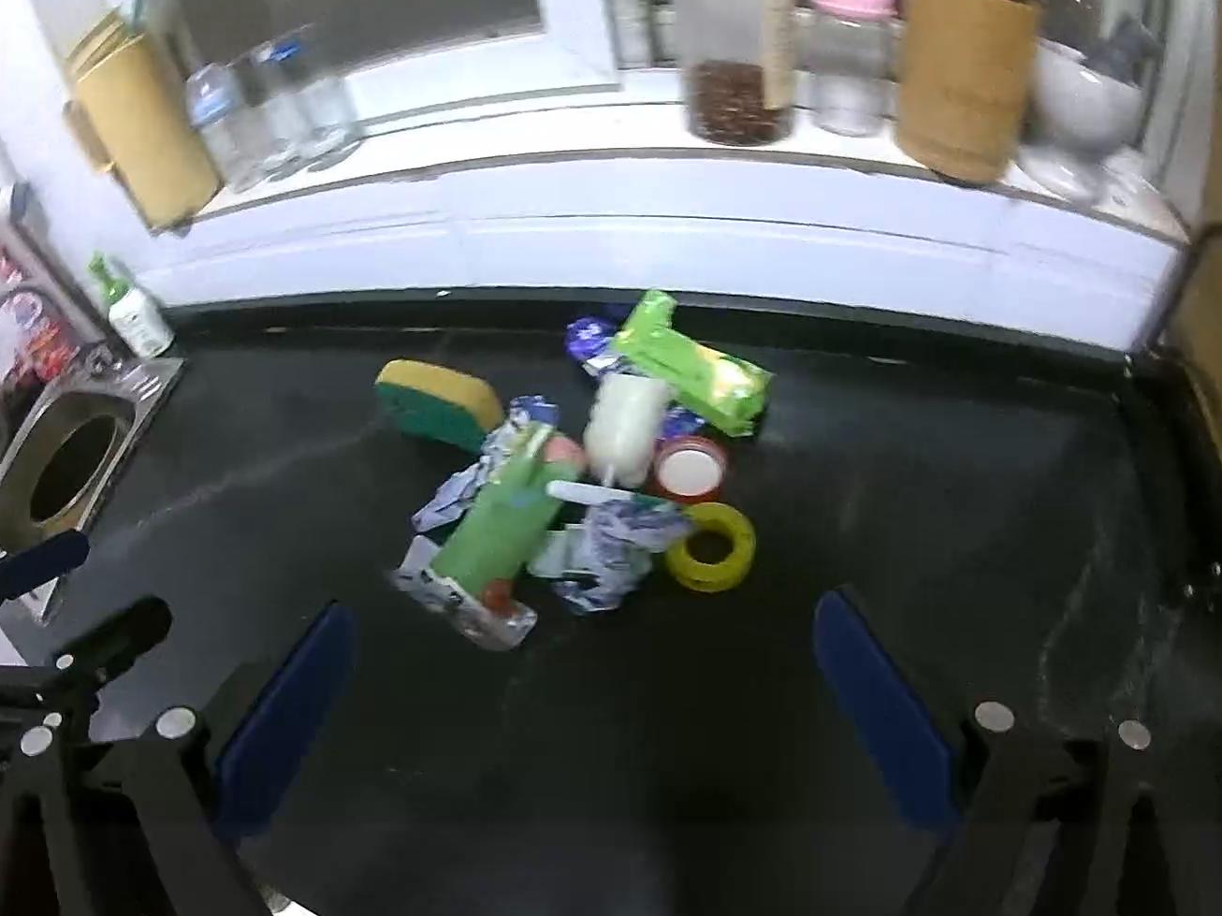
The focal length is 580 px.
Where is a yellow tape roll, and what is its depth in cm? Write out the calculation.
Location: (711, 549)
Opposite edges: (695, 591), (731, 506)
Size in the image = sqrt((731 - 695)^2 + (591 - 506)^2) = 92 px
True size ≈ 6.0 cm
Depth = focal length * true size / size in the image = 580 * 6.0 / 92 = 37.8 cm
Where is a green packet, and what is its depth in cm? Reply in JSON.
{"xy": [504, 524], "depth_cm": 35.0}
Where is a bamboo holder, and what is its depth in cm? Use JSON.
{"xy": [963, 80], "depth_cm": 24.8}
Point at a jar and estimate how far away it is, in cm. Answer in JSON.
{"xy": [735, 41], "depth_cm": 30.0}
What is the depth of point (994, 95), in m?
0.244
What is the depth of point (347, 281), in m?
0.550
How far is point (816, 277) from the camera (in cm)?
41.7
